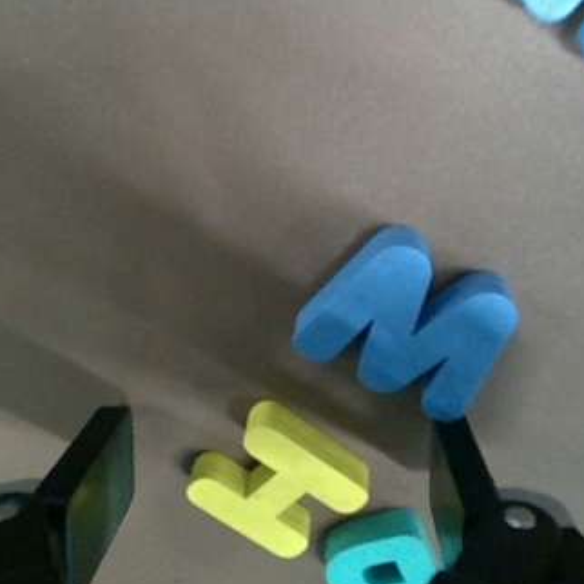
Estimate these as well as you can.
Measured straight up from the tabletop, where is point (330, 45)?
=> about 0 mm
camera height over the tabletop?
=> about 118 mm
